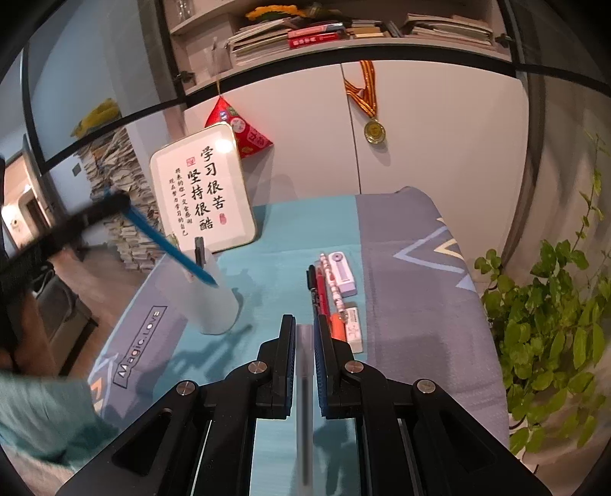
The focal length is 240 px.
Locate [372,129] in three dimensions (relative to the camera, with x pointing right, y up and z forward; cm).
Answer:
(17.4, 33.2, 50.8)

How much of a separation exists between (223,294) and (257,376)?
0.219 m

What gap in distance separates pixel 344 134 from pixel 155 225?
1.026 m

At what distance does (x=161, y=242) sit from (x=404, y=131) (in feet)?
1.953

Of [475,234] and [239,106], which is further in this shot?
[475,234]

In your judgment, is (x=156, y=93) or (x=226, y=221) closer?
(x=226, y=221)

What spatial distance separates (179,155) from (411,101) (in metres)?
0.546

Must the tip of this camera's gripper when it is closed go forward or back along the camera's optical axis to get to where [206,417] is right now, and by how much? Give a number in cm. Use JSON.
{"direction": "back", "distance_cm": 6.9}

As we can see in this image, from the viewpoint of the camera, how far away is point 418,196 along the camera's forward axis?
444 mm

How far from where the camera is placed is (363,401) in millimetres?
60

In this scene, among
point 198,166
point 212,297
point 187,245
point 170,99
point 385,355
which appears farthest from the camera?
point 170,99

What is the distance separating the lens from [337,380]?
7.4 centimetres

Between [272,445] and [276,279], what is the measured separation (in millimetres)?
226

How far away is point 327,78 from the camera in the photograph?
45.5 centimetres

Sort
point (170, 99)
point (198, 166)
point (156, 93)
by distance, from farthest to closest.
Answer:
point (170, 99)
point (156, 93)
point (198, 166)

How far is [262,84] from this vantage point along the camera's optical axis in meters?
0.493

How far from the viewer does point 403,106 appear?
454 millimetres

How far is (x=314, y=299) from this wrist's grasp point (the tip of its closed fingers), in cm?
16.1

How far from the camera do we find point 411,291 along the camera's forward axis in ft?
0.893

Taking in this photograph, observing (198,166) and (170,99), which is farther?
(170,99)

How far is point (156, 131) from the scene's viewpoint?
1.887ft

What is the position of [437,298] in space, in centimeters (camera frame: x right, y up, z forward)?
(16.4, -4.6, 25.3)

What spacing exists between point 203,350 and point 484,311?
14.05 inches

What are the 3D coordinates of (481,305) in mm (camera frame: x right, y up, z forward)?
(221, -55, 228)

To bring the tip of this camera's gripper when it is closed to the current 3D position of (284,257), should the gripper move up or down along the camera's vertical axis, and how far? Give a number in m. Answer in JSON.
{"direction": "up", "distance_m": 0.043}

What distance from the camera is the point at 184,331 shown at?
29.7 centimetres

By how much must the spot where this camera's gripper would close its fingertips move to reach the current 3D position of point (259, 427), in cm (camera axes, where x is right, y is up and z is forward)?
(-4.4, -12.5, 5.5)
